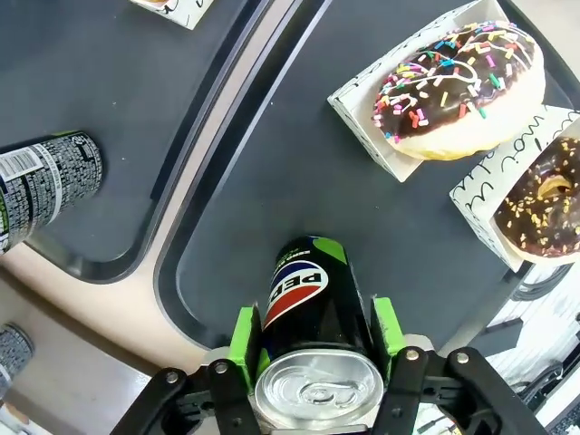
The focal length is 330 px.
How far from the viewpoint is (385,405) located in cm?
7.7

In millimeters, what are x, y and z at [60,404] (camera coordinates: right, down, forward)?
(-306, 244, 311)

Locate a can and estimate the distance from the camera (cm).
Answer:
[308, 307], 12.9 cm

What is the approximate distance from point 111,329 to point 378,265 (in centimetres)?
23.7

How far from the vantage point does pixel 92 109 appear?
18.6 centimetres

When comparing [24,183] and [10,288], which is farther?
[10,288]

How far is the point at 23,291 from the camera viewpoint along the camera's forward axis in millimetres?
235

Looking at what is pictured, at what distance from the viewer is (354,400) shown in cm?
10.8

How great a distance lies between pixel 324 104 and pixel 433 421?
581 mm

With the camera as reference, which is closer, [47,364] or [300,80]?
[300,80]

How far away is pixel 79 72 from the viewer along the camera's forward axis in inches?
6.91

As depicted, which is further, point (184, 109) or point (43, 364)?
point (43, 364)

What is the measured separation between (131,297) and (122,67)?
0.578 feet

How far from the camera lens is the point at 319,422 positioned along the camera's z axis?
0.360ft

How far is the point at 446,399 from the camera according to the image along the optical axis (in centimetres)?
8.9

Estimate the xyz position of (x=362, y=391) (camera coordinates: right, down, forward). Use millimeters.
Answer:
(26, 62, 107)

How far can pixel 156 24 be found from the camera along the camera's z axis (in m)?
0.168

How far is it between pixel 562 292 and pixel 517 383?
0.739 ft
